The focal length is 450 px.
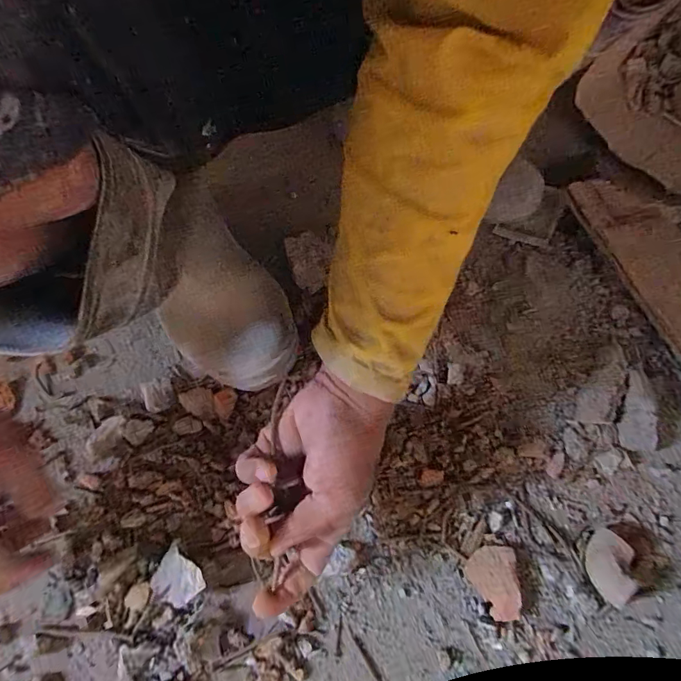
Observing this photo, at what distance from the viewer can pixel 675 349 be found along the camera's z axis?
0.407 m

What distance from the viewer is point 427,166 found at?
0.781 feet

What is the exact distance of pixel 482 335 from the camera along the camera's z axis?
1.445 ft

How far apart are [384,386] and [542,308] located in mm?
248

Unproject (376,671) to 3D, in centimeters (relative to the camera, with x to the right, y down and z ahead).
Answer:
(2.7, 24.3, 32.8)

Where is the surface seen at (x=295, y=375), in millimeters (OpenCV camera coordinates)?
(-40, 31, 401)

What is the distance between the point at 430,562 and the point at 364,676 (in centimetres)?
9.2

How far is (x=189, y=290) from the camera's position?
15.34 inches

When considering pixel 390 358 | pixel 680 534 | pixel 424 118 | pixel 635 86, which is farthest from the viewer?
pixel 635 86

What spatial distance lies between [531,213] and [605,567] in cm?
34.2

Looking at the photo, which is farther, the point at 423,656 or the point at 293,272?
the point at 293,272

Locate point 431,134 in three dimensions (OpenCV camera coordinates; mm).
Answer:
(47, -107, 232)

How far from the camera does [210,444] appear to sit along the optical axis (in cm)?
38.6

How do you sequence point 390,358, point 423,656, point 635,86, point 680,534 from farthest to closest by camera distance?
point 635,86
point 680,534
point 423,656
point 390,358

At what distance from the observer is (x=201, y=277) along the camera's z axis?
1.259ft

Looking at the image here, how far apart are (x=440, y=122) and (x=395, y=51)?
0.139ft

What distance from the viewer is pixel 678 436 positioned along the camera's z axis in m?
0.404

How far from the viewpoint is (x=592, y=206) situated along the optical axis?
1.544 ft

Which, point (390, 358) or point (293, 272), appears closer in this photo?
point (390, 358)

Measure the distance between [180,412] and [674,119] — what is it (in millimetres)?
695

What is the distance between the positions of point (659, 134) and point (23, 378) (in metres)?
0.802

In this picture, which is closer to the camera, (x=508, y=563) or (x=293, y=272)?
(x=508, y=563)

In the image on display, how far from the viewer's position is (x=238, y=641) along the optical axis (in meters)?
0.333
